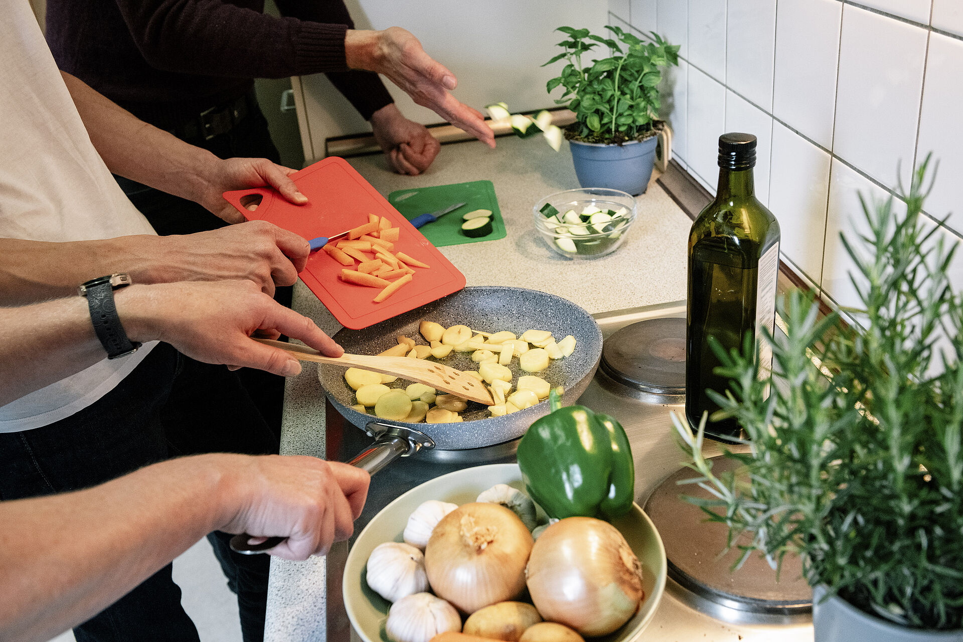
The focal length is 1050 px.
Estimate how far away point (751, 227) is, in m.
0.908
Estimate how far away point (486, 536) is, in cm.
75.0
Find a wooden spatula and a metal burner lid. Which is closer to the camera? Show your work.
Wooden spatula: at (398, 369), depth ~ 98.3 cm
Metal burner lid: at (714, 567), depth ~ 80.2 cm
Depths: 80.2 < 98.3
Closer: metal burner lid
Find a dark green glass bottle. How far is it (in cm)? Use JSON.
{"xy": [729, 278], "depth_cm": 93.1}
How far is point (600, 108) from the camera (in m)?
1.430
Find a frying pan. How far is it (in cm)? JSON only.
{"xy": [477, 416], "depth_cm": 103.0}
